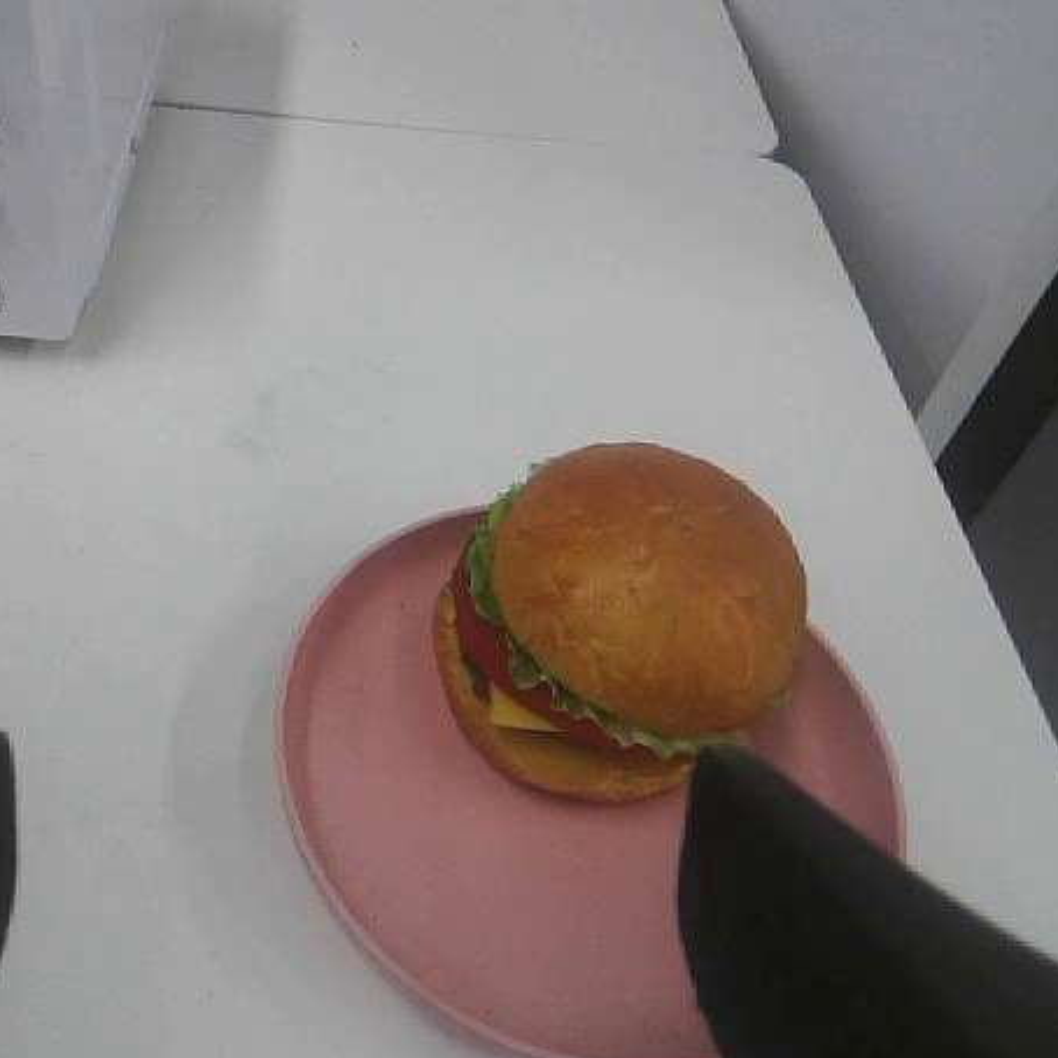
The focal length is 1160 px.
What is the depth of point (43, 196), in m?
0.463
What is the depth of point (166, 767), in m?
0.384
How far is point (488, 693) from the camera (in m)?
0.360
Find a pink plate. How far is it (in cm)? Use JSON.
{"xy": [516, 903], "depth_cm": 34.9}
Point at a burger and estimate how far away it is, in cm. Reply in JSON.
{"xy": [625, 600], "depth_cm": 32.7}
